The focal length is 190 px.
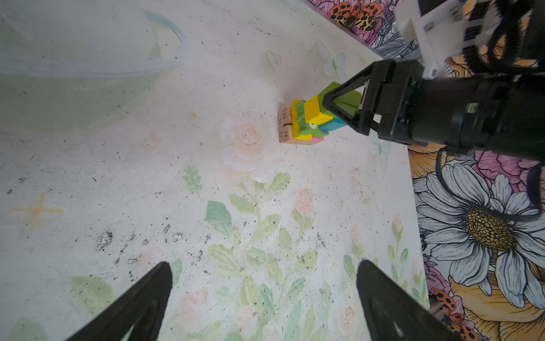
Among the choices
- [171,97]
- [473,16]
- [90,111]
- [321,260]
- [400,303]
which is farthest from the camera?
[321,260]

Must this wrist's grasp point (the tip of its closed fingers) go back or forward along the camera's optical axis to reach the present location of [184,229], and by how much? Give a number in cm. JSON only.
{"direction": "forward", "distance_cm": 14.6}

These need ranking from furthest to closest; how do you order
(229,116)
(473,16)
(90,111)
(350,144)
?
(350,144), (229,116), (90,111), (473,16)

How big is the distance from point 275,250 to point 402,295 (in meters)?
0.250

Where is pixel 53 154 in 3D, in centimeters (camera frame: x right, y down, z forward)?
(-21.0, -0.8, 18.9)

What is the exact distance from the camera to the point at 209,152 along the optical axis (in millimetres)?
272

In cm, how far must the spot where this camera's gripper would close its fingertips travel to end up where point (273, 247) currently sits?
22.1

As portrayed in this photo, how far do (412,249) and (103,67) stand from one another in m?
0.743

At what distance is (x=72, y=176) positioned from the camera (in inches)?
7.64

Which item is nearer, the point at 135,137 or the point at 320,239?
the point at 135,137

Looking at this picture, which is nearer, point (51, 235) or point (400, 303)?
point (400, 303)

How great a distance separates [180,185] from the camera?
0.804 ft

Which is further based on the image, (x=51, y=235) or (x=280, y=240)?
(x=280, y=240)

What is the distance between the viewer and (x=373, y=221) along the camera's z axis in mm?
454

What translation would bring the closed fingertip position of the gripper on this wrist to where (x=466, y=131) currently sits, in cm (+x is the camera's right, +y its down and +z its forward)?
(16.5, -7.5, 6.2)

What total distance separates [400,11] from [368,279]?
23.5 cm

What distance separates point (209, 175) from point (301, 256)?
20.3cm

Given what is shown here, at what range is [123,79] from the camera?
9.08 inches

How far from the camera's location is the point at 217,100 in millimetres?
291

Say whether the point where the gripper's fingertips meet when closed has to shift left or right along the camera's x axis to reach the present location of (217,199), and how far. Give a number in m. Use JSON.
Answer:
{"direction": "left", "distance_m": 0.067}

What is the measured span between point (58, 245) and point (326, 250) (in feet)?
1.205

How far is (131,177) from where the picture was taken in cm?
22.0

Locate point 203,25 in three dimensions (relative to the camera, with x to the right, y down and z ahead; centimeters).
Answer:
(-9.6, -20.2, 29.9)

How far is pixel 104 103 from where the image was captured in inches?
8.56

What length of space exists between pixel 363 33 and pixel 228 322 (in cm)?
73.9

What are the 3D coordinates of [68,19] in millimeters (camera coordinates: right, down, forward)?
(-219, -150, 211)

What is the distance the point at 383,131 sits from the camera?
181mm
